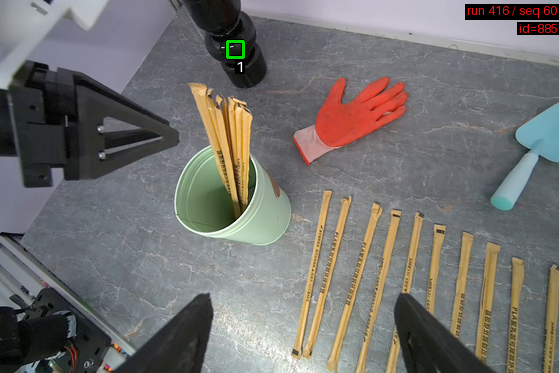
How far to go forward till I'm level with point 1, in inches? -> approx. 15.7 inches
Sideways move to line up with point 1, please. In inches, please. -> left: 5.0 inches
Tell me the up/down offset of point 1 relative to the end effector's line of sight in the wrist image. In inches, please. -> up: 4.8 inches
